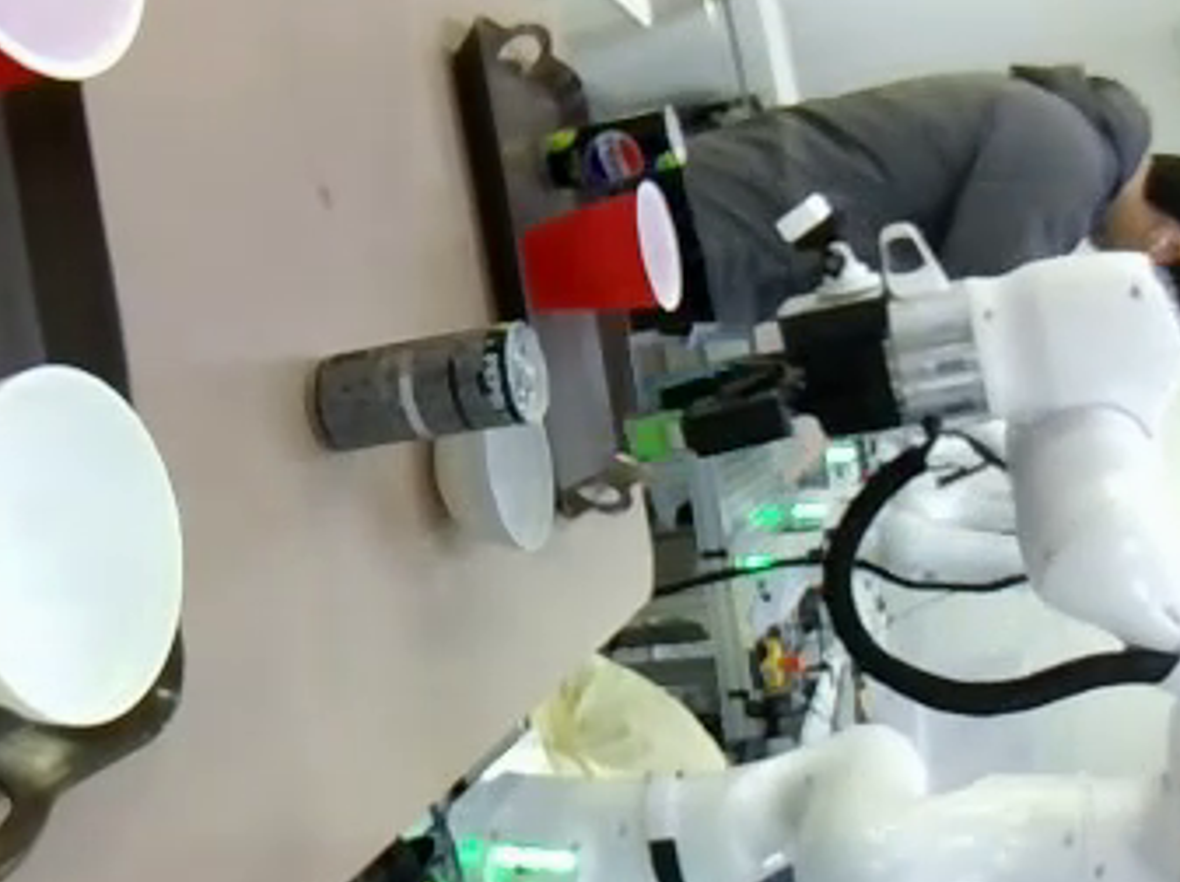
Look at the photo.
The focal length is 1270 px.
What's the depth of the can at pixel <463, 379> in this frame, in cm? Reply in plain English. The distance between the lens and the can at pixel <463, 379> is 59.6cm.
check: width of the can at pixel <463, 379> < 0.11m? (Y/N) Y
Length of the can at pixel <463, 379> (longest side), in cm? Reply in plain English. The overall length of the can at pixel <463, 379> works out to 11.9cm.
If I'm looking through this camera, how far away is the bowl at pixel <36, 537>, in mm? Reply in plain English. The bowl at pixel <36, 537> lies at roughly 392mm from the camera.
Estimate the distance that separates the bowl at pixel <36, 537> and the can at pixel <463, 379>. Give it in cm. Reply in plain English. The bowl at pixel <36, 537> and the can at pixel <463, 379> are 26.0cm apart.
